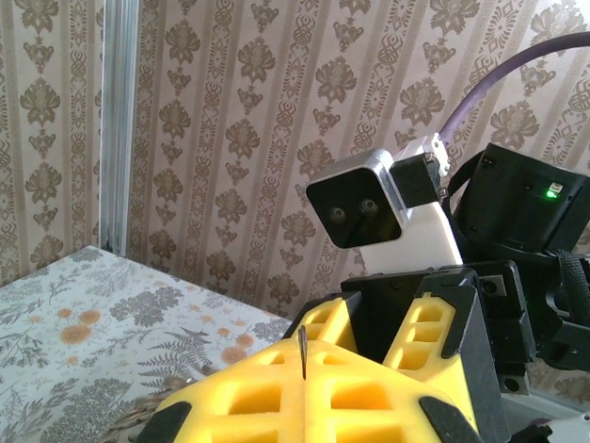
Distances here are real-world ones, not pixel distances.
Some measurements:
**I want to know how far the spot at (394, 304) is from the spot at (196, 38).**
62.2 centimeters

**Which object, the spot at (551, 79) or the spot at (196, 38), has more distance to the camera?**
the spot at (196, 38)

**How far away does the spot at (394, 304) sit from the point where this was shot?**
18.2 centimeters

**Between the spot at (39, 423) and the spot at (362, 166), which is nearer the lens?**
the spot at (362, 166)

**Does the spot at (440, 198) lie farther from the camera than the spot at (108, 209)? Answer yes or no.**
no

